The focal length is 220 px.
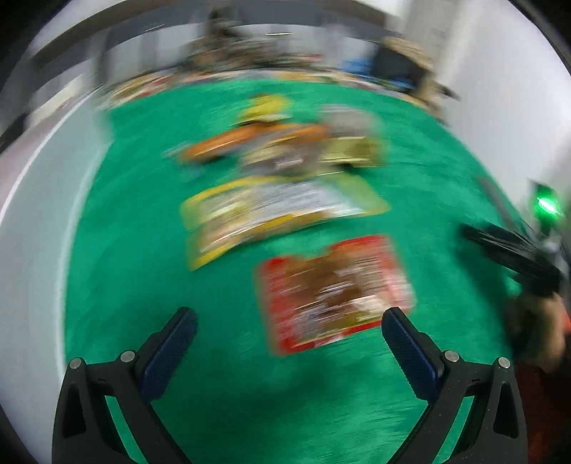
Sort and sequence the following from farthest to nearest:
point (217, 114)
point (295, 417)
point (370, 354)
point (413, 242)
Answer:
1. point (217, 114)
2. point (413, 242)
3. point (370, 354)
4. point (295, 417)

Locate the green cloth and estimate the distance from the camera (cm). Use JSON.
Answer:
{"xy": [143, 250], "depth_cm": 15.7}

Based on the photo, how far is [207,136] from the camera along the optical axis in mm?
251

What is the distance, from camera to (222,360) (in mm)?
127

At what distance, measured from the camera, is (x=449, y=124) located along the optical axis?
0.961 meters

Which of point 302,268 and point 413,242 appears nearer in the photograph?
point 302,268

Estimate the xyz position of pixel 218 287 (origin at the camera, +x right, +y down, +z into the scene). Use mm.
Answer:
(-51, 30, 153)

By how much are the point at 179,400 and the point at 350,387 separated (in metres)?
0.118

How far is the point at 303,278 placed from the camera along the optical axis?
0.527 feet

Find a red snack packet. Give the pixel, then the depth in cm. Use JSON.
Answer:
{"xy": [334, 291], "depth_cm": 15.6}

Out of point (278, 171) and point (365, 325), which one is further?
point (278, 171)

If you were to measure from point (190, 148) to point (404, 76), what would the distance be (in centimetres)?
136.9

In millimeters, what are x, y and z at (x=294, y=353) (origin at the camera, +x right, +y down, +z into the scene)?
(4, 73, 136)

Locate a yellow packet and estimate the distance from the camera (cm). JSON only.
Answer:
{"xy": [271, 214], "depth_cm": 15.3}

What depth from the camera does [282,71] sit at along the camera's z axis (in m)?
0.691

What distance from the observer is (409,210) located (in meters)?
0.228

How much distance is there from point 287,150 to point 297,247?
10.7 cm

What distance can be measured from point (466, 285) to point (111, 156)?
0.483 meters

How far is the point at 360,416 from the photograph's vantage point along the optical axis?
115mm

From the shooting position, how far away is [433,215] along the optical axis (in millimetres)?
234
